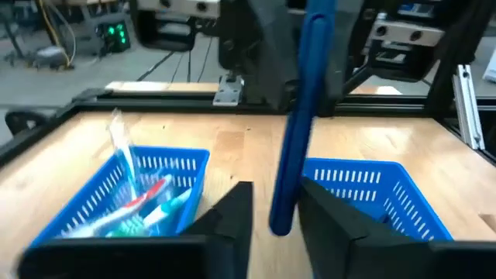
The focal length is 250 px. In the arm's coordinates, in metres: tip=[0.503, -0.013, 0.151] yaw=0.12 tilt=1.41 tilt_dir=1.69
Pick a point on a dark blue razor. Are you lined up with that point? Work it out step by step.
Dark blue razor: pixel (301, 116)
Where the gripper would land if lowered straight down: (273, 186)
Error right in the image ≈ 0.007 m
Error up in the image ≈ -0.007 m, after correcting for the viewing angle (in raw pixels, the point is above the landing spot)
Image right, in the arm's axes = (cos(yaw), sin(yaw)) = (cos(0.12), sin(0.12)) = (0.993, 0.120)
Image up, in the arm's axes = (-sin(yaw), cos(yaw)) = (-0.120, 0.993)
Move = error right · image right + error up · image up = 0.007 · (0.993, 0.120) + (-0.007) · (-0.120, 0.993) = (0.008, -0.006) m
Target = tip + move = (0.503, -0.013) + (0.008, -0.006) = (0.511, -0.019) m
Length of the move = √(0.008² + (-0.006)²) = 0.010 m
Lined up (within 0.02 m)? 0.010 < 0.02, so yes
